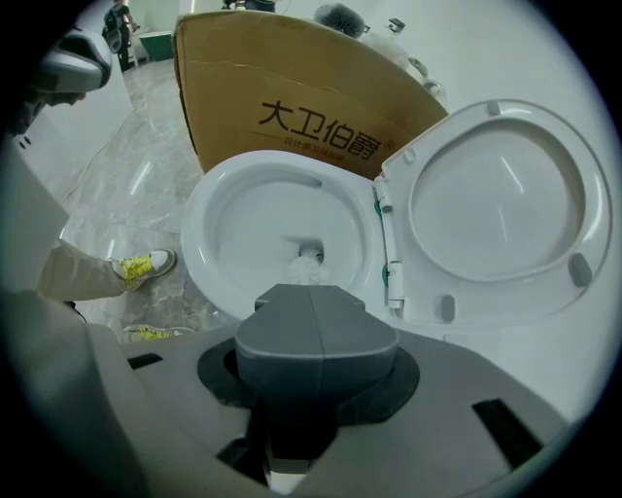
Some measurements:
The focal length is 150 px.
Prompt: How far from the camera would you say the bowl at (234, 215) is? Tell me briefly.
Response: The depth of the bowl at (234, 215) is 304 millimeters.

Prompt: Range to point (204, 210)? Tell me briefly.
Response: The camera is separated from point (204, 210) by 209 millimeters.

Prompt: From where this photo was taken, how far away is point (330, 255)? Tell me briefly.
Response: Seen from the camera, point (330, 255) lies at a depth of 446 millimeters.

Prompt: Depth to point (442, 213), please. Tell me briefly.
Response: The distance from the camera to point (442, 213) is 203 millimeters.

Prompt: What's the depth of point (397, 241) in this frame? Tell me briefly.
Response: The camera sees point (397, 241) at a depth of 287 millimeters.

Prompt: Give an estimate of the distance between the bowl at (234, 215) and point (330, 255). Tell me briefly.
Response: The segment joining the bowl at (234, 215) and point (330, 255) has a length of 289 millimeters.

